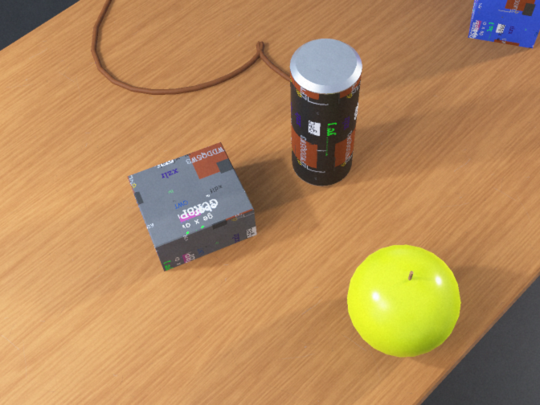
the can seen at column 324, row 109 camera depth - 0.539 m
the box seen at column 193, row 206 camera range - 0.579 m
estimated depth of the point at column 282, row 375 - 0.551 m
